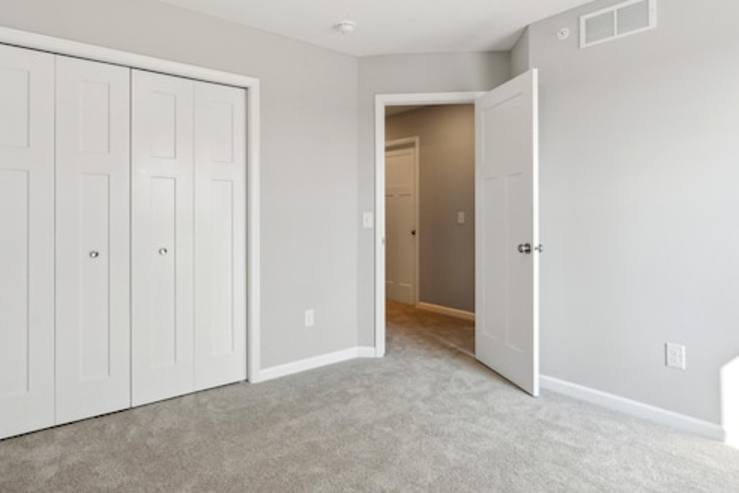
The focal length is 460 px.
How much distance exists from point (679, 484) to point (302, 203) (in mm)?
2538

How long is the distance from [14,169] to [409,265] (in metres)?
4.43

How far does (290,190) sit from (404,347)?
1708mm

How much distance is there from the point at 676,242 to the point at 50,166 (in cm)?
330

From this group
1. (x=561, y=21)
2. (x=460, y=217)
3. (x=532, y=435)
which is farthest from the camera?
(x=460, y=217)

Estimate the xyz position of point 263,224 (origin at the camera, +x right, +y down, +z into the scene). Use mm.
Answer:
(-734, -153, 3108)

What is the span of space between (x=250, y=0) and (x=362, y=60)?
3.89 ft

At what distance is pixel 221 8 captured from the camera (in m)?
2.68

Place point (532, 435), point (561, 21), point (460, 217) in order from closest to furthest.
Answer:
point (532, 435) < point (561, 21) < point (460, 217)

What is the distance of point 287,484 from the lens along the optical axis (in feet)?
6.29

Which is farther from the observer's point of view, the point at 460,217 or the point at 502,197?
the point at 460,217

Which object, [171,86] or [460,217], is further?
[460,217]

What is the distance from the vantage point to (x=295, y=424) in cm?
247

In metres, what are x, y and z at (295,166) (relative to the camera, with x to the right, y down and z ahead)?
(-0.54, -0.58, 3.24)

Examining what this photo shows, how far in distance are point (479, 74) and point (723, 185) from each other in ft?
5.86

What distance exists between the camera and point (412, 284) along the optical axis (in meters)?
5.87

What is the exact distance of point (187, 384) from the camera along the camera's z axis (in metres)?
2.83

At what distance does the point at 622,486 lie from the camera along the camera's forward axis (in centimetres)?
197

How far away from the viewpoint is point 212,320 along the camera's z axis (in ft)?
9.62

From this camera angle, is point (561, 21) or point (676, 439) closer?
point (676, 439)

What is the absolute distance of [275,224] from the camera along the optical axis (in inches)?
125

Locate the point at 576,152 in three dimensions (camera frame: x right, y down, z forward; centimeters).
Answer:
(127, -58, 288)

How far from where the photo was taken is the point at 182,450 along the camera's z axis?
7.10 ft
